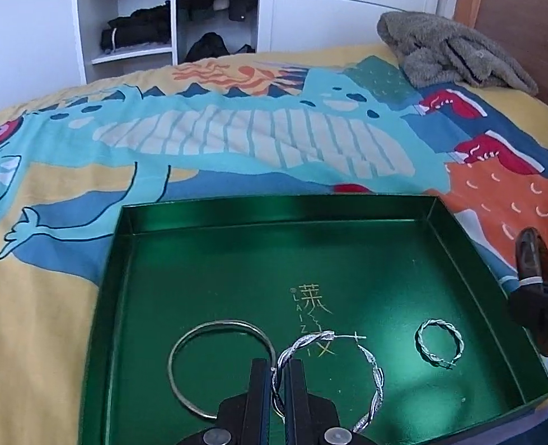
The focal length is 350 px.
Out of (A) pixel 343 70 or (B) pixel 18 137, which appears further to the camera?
(A) pixel 343 70

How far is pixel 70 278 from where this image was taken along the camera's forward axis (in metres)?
0.25

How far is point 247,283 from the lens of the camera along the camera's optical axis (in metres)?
0.26

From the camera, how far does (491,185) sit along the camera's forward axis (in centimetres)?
37.6

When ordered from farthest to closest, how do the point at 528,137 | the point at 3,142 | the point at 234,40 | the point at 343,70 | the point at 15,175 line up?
1. the point at 234,40
2. the point at 343,70
3. the point at 3,142
4. the point at 528,137
5. the point at 15,175

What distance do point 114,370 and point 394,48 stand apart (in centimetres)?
91.3

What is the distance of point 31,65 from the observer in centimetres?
140.2

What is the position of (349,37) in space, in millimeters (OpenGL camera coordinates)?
(295, 765, -1236)

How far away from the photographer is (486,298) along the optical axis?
0.24 metres

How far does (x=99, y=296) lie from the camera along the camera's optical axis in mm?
203

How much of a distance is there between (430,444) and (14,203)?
0.47 meters

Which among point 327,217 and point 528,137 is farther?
point 528,137

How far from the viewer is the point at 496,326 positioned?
8.93 inches

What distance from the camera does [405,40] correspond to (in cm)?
67.0

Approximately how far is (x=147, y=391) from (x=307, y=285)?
0.14m

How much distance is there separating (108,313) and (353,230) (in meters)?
0.22

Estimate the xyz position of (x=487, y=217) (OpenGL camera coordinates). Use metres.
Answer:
(0.228, 0.013, -0.319)

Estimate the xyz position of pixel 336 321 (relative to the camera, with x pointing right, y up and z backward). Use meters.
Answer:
(0.045, -0.070, -0.237)

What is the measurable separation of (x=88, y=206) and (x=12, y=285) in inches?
4.71

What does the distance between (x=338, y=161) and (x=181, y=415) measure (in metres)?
0.31

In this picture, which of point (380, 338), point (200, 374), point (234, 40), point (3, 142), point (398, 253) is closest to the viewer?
point (200, 374)

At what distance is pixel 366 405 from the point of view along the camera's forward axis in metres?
0.19

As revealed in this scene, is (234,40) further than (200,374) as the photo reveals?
Yes
